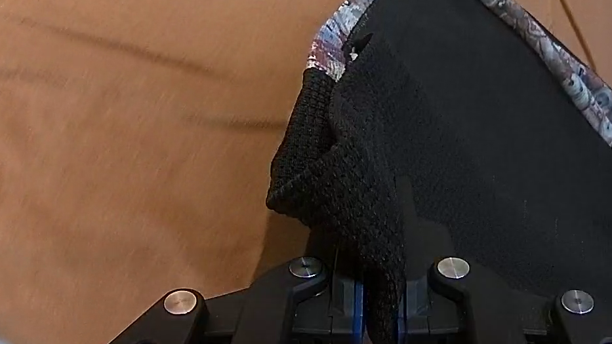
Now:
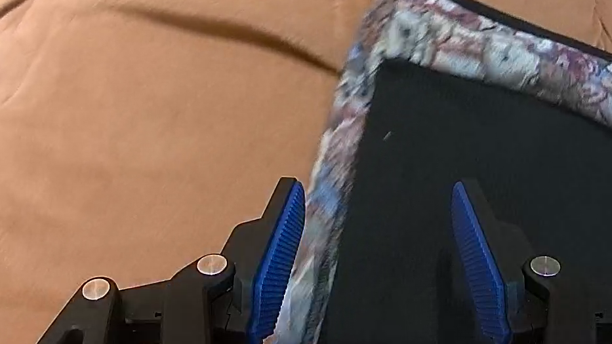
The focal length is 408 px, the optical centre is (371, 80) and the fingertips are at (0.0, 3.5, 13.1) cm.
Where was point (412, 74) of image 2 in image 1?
out of view
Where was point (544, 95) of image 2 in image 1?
[505, 17]
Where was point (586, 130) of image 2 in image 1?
[526, 54]
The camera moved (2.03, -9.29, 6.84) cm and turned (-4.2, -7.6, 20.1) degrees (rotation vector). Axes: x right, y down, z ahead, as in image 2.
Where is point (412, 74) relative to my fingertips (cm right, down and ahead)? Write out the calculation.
Match in image 1: out of view, so can't triangulate
Depth ≈ 19.2 cm
Right of the camera = (x − centre x) × depth / focal length = (412 − 371) × 19.2 / 408 = 1.9 cm
Down from the camera = (y − centre y) × depth / focal length = (74 − 80) × 19.2 / 408 = -0.3 cm
Offset = (right, down, depth) − fingertips = (1.9, -0.3, 19.2) − (0.0, 3.5, 13.1) = (1.9, -3.8, 6.1) cm
Between the fingers? no
